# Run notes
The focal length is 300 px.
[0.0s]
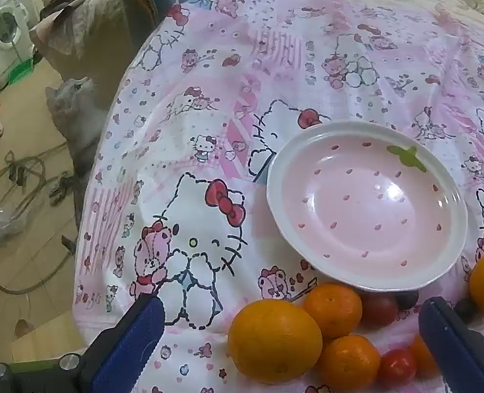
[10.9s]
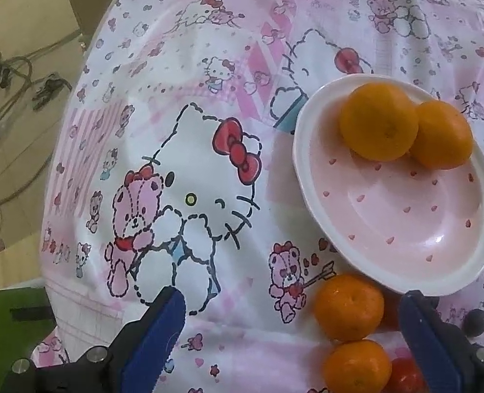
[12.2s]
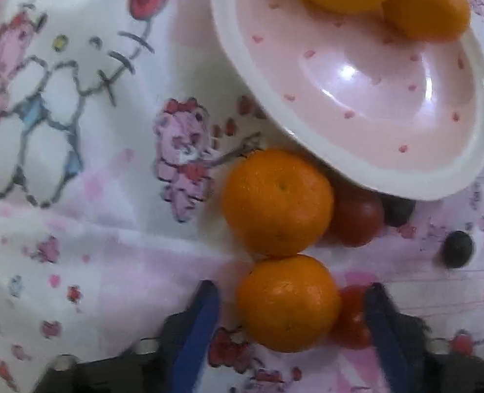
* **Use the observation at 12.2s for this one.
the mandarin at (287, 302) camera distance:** 0.106m
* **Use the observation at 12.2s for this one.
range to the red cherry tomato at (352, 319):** 0.117m
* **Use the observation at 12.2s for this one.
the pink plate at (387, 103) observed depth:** 0.156m
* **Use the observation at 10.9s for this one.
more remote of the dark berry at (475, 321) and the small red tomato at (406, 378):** the dark berry
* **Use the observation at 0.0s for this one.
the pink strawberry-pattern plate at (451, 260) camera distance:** 0.205m
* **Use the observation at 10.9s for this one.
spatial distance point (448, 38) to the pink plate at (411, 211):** 0.292m
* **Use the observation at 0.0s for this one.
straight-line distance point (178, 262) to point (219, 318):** 0.055m
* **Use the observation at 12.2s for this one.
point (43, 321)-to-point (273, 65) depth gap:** 0.039m
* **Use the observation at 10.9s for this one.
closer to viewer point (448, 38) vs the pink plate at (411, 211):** the pink plate at (411, 211)
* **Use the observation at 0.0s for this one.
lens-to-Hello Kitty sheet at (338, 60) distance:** 0.416m
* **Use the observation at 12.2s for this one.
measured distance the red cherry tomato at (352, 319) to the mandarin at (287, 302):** 0.036m
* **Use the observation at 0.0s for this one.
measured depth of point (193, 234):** 0.248m
